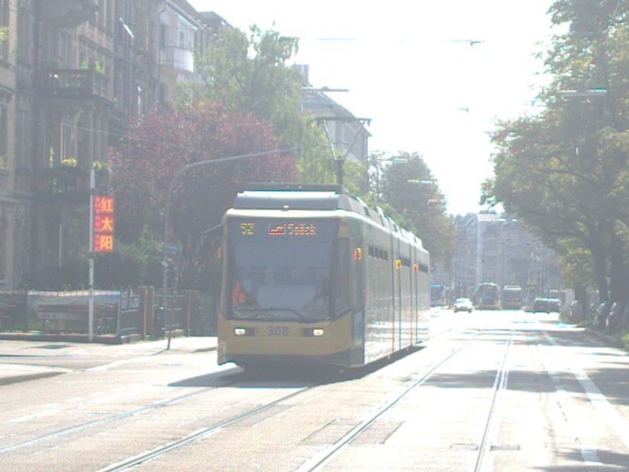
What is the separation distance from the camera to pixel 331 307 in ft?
149

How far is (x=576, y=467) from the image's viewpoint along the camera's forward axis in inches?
916

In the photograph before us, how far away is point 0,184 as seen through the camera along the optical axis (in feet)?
260

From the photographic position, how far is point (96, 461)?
2330 centimetres

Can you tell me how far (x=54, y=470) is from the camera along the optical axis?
2219 centimetres

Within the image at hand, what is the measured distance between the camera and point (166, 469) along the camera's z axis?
22.6m

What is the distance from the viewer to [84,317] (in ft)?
259
